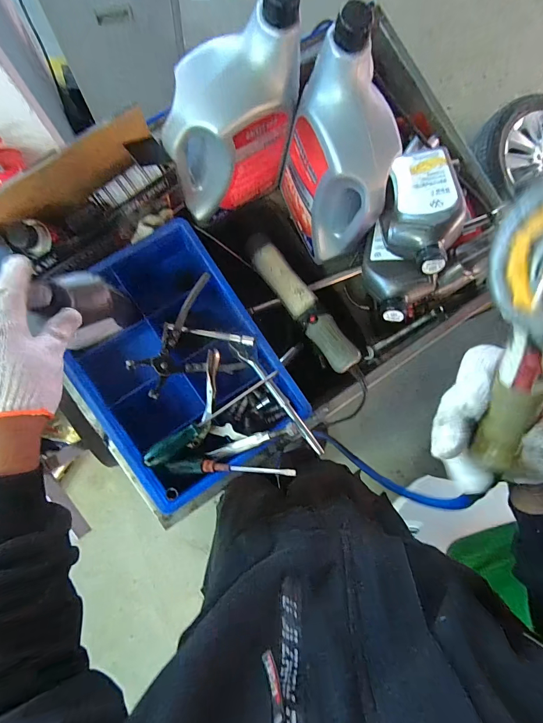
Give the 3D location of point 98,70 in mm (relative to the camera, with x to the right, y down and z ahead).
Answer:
(-493, -823, 1004)

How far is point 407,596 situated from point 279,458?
0.282 m

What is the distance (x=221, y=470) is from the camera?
1.641ft

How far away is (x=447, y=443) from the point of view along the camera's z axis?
21.5 cm

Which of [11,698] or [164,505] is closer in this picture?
[11,698]

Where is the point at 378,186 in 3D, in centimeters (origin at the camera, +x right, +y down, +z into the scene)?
(15.4, -25.0, 49.3)

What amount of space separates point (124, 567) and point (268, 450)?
1.253 m

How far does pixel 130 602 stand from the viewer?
4.388ft

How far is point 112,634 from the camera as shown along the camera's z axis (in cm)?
127.7

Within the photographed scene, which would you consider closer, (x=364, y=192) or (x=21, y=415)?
(x=21, y=415)

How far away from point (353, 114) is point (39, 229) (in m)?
0.452

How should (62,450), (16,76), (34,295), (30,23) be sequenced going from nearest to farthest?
1. (34,295)
2. (62,450)
3. (16,76)
4. (30,23)

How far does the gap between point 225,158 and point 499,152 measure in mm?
1586

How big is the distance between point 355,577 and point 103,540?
1428 millimetres

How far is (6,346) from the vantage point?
303 mm

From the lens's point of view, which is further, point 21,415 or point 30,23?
point 30,23

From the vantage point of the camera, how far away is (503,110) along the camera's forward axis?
1.479m

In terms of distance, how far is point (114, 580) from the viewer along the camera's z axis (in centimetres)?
133.9

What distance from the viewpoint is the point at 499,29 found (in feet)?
5.387

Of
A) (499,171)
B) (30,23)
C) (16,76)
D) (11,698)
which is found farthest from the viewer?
(499,171)

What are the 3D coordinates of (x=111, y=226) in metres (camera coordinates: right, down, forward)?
(-0.254, -0.212, 0.548)

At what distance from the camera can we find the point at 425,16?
1604mm

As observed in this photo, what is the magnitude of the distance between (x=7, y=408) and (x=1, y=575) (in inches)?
5.33
